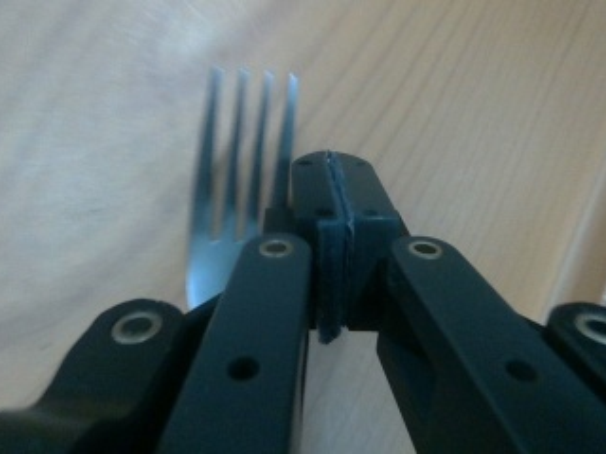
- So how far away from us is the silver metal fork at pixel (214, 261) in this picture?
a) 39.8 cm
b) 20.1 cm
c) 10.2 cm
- c) 10.2 cm
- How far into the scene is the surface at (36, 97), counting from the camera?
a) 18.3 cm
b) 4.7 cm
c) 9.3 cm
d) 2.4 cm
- c) 9.3 cm
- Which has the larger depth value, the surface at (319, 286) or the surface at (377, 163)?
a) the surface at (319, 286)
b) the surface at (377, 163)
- b) the surface at (377, 163)
